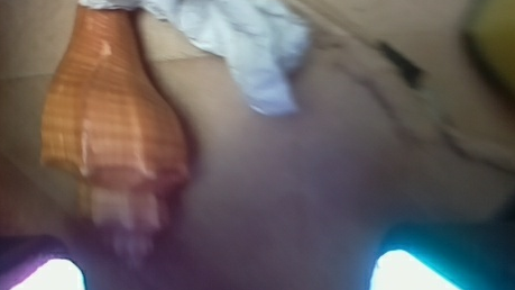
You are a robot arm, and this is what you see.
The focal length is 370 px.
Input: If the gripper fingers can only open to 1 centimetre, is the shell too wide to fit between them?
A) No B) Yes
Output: B)
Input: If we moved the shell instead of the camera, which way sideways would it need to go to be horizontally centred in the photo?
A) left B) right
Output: B)
